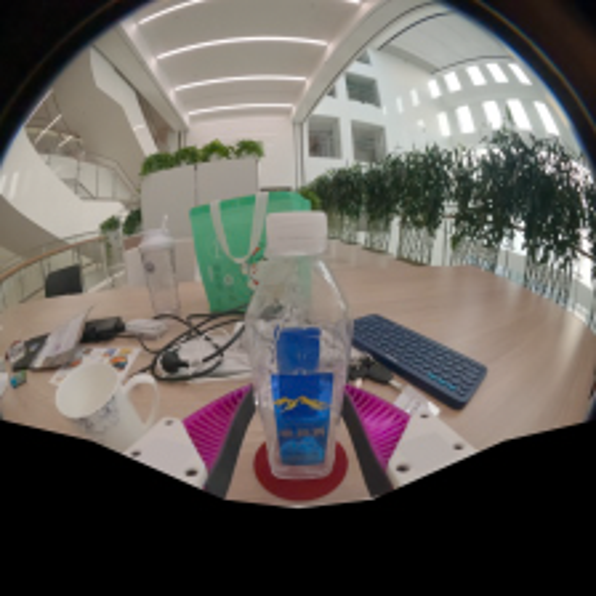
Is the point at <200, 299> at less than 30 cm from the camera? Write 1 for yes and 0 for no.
0
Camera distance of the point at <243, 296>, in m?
0.509
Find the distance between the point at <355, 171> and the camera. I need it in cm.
337.5
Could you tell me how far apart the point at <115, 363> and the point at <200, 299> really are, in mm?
349
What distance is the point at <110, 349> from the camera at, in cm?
34.4
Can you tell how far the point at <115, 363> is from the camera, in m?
0.308
